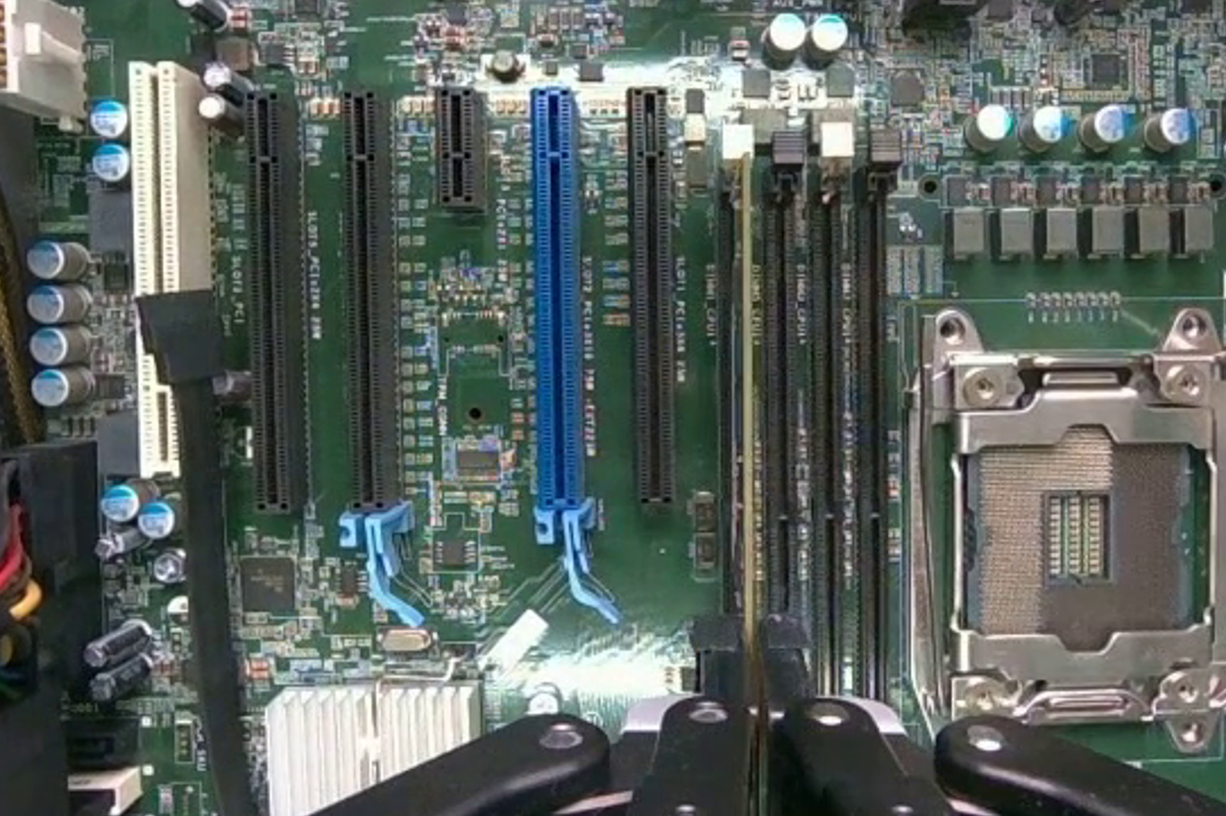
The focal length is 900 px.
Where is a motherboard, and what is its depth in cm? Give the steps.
Location: (712, 257)
Endpoints: (37, 397), (1225, 350)
Apparent size = sqrt((1225 - 37)**2 + (397 - 350)**2) = 1189 px
Real size ~ 26.3 cm
Depth = focal length * real size / apparent size = 900 * 26.3 / 1189 = 19.9 cm
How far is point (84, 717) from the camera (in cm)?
19.8
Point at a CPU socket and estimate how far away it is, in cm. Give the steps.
Location: (1075, 590)
Endpoints: (1078, 354), (1078, 721)
Apparent size = 721 - 354 = 367 px
Real size ~ 8.3 cm
Depth = focal length * real size / apparent size = 900 * 8.3 / 367 = 20.4 cm
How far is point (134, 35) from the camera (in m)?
0.195
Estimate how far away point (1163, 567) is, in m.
0.203
